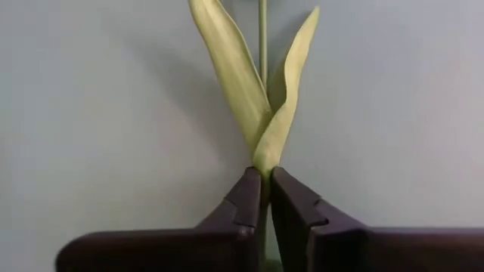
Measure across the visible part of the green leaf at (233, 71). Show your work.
True size ≈ 1.7 cm
Edge pixels: (217, 78), (253, 63)
Size in pixels = √((253 - 217)² + (78 - 63)²) = 39 px
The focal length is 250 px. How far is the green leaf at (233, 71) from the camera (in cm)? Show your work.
Distance from the camera = focal length × true size / size in pixels = 250 × 1.7 / 39 = 10.9 cm
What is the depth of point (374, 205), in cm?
9.9
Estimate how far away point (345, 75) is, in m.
0.112
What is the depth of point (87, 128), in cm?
12.2
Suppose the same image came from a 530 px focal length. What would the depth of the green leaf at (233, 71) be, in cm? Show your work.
Distance from the camera = focal length × true size / size in pixels = 530 × 1.7 / 39 = 23.1 cm
